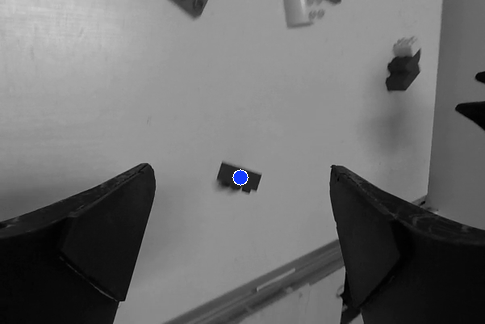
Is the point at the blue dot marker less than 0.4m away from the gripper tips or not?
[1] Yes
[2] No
[1]

